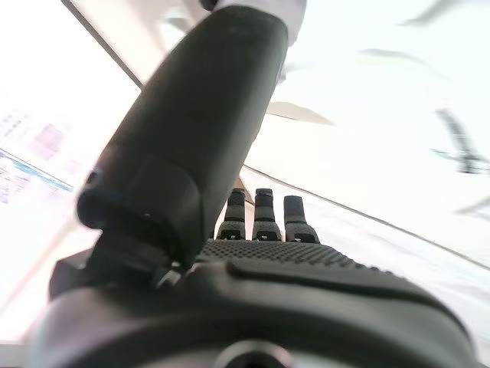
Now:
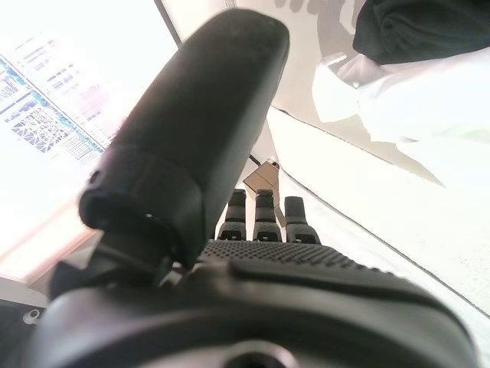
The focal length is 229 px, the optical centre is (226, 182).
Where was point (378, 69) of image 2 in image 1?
hidden
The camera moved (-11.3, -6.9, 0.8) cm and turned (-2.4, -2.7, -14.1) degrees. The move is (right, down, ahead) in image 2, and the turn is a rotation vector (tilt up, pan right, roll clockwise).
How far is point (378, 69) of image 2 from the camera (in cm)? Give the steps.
Same point in image 1: hidden, so can't triangulate
Estimated depth ≈ 28.5 cm
